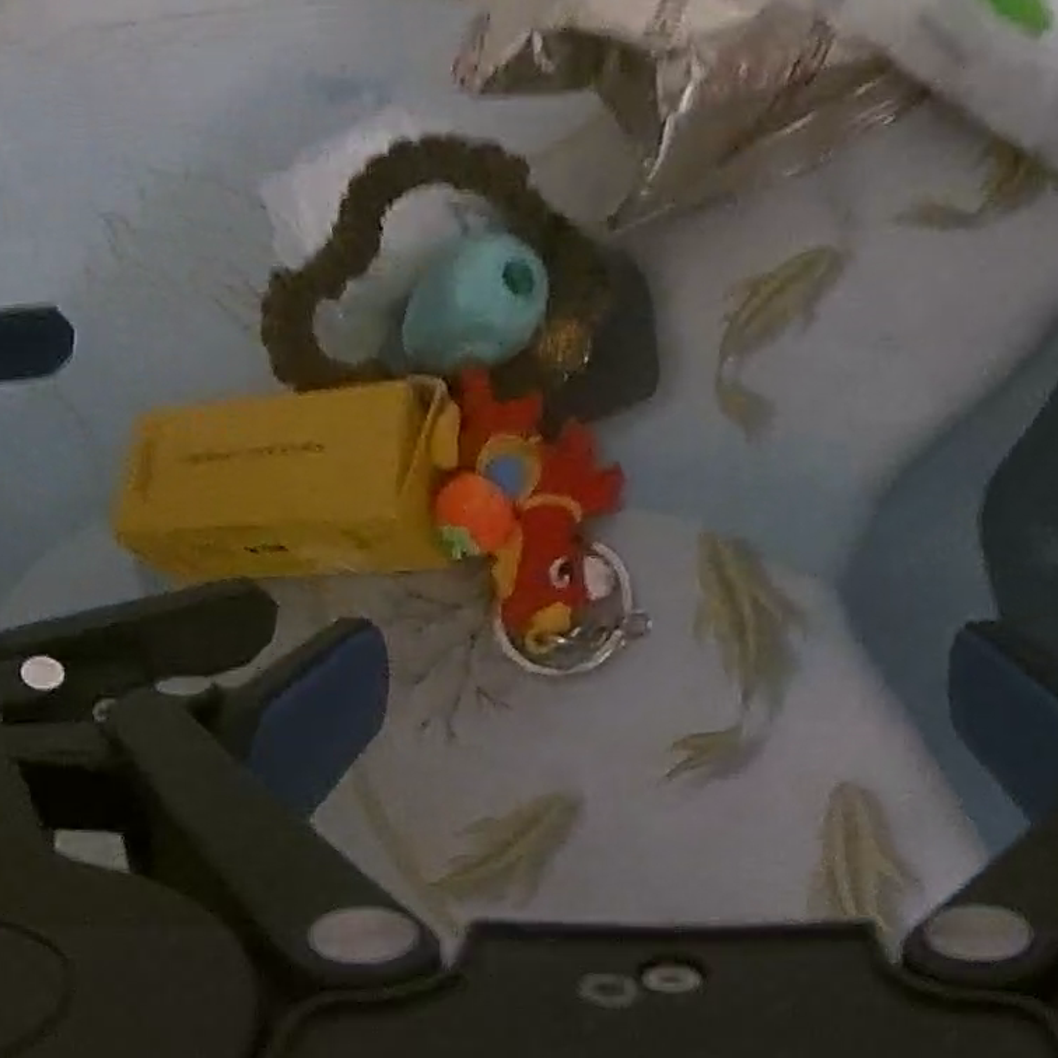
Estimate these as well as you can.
Q1. How far away does the teal toy sit from the point where this was shot?
(A) 392 millimeters (B) 211 millimeters
A1. (B) 211 millimeters

Q2. Quick check: width of the teal toy?
(A) 3 millimeters (B) 15 millimeters (C) 31 millimeters (D) 7 millimeters
A2. (C) 31 millimeters

